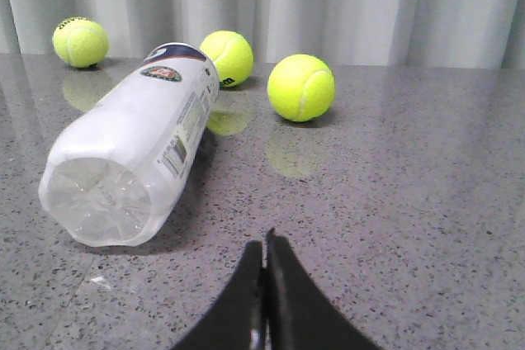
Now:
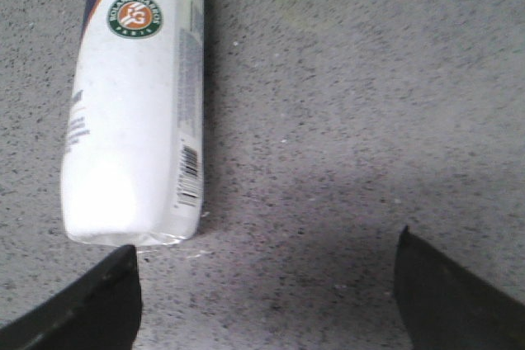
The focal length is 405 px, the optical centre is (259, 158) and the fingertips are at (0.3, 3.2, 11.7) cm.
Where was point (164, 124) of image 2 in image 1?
[166, 112]
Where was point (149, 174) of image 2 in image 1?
[144, 128]
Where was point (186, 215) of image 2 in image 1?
[166, 176]
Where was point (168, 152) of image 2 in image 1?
[165, 125]
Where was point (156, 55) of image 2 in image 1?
[171, 89]
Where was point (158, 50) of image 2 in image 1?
[173, 88]
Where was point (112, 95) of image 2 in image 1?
[131, 93]
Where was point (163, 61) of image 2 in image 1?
[175, 93]
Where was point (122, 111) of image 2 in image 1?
[135, 98]
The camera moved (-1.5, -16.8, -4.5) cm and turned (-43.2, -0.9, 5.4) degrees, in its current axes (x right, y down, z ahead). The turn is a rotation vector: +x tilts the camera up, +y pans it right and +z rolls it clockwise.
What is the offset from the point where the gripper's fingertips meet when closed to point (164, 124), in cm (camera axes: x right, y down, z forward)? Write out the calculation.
Match in image 1: (166, 112)
Lens distortion: small
Without the rotation = (166, 112) rotated by (43.2, 0.9, -5.4) degrees = (101, -299)
Parallax in y = -299 - 124 = -423 px
Pixels from centre = -299 - 158 = -457 px
Depth = (focal length × move down - pixels from centre × move ahead) / parallax = (405 × (-16.8) - (-457) × (-4.5)) / (-423) = (-6804 - 2056.5) / (-423) = -8860.5 / (-423) = 20.9 cm
Right of the camera = (x - centre x) × depth / focal length = (164 - 259) × 20.9 / 405 = -4.9 cm
Down from the camera = (y - centre y) × depth / focal length = (124 - 158) × 20.9 / 405 = -1.8 cm
Offset = (right, down, depth) - fingertips = (-4.9, -1.8, 20.9) - (0.3, 3.2, 11.7) = (-5.2, -5.0, 9.2) cm
Between the fingers? no
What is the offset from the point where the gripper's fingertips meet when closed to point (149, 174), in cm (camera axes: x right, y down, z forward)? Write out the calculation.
Match in image 1: (144, 128)
Lens distortion: small
Without the rotation = (144, 128) rotated by (43.2, 0.9, -5.4) degrees = (78, -261)
Parallax in y = -261 - 174 = -435 px
Pixels from centre = -261 - 158 = -419 px
Depth = (focal length × move down - pixels from centre × move ahead) / parallax = (405 × (-16.8) - (-419) × (-4.5)) / (-435) = (-6804 - 1885.5) / (-435) = -8689.5 / (-435) = 20.0 cm
Right of the camera = (x - centre x) × depth / focal length = (149 - 259) × 20.0 / 405 = -5.4 cm
Down from the camera = (y - centre y) × depth / focal length = (174 - 158) × 20.0 / 405 = 0.8 cm
Offset = (right, down, depth) - fingertips = (-5.4, 0.8, 20.0) - (0.3, 3.2, 11.7) = (-5.7, -2.4, 8.3) cm
Between the fingers? no
